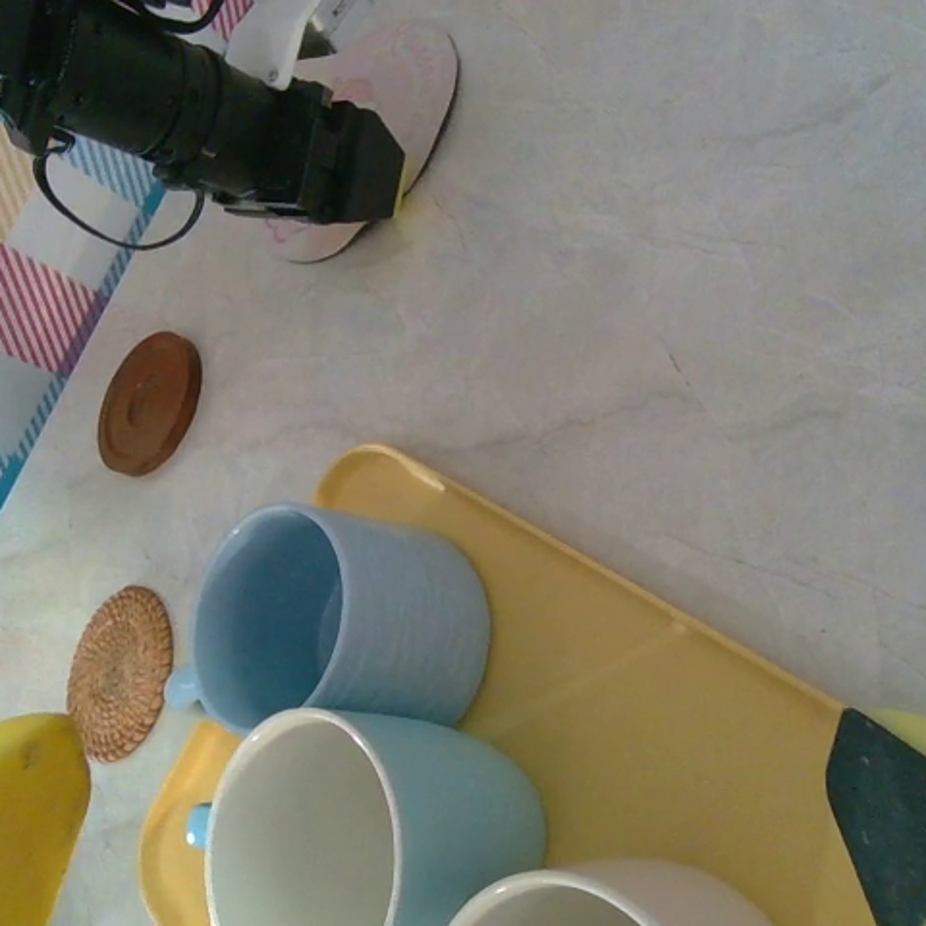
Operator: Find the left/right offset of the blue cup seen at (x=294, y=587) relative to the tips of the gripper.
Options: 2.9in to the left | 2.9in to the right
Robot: 2.9in to the left
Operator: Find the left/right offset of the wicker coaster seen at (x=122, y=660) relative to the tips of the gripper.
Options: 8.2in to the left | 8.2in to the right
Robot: 8.2in to the left
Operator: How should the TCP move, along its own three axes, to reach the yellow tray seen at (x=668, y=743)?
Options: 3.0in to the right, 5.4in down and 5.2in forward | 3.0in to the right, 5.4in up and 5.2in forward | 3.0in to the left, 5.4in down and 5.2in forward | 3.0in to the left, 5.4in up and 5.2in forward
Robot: 3.0in to the right, 5.4in down and 5.2in forward
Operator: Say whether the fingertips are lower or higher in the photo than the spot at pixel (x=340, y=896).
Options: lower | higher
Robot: higher
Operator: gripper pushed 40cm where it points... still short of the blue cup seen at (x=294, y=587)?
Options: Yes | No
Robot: No
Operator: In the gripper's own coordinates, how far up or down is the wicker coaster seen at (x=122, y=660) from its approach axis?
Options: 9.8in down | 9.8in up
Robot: 9.8in down
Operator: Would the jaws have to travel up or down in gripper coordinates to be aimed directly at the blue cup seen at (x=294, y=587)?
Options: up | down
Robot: down
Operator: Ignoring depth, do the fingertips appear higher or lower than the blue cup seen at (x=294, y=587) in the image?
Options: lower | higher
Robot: lower
